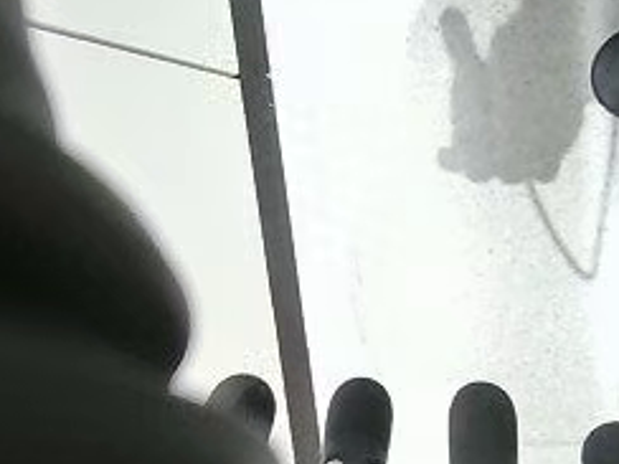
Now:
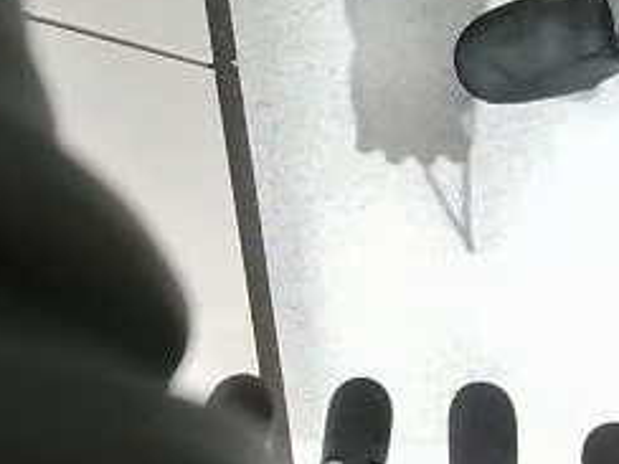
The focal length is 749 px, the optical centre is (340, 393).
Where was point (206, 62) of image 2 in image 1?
[232, 72]
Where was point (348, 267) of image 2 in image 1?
[373, 272]
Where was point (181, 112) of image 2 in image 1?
[202, 124]
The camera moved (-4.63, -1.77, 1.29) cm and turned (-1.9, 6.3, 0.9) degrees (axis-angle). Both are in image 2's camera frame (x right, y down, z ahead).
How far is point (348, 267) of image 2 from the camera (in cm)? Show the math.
Same point in image 1: (373, 272)
Lens distortion: small
With the camera's turn undone = (373, 272) rotated by (1.9, -6.3, -0.9) degrees = (288, 246)
Shift in x = 288 − 348 = -60 px
Pixels from centre = 288 − 340 = -52 px
Depth = (focal length × move right − pixels from centre × move ahead) / shift = (749 × (-4.63) − (-52) × 1.29) / (-60) = (-3467.87 − (-67.08)) / (-60) = -3400.79 / (-60) = 56.7 cm
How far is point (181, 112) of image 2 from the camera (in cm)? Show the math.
Same point in image 1: (202, 124)
Lens distortion: small
With the camera's turn undone = (202, 124) rotated by (1.9, -6.3, -0.9) degrees = (108, 91)
Shift in x = 108 − 181 = -73 px
Pixels from centre = 108 − 340 = -232 px
Depth = (focal length × move right − pixels from centre × move ahead) / shift = (749 × (-4.63) − (-232) × 1.29) / (-73) = (-3467.87 − (-299.28)) / (-73) = -3168.59 / (-73) = 43.4 cm
